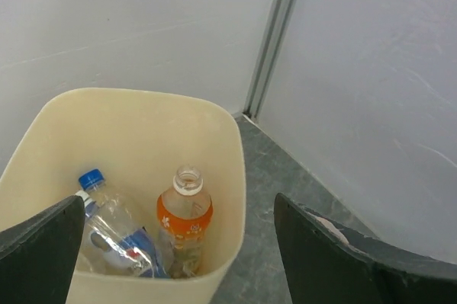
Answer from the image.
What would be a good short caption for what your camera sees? Two bottles in a cream bin
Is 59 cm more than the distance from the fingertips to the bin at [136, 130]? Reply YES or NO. YES.
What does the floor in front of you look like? Grey and mottled
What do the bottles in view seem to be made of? Clear plastic
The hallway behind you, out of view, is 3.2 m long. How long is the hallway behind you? The hallway behind you is 3.2 m long.
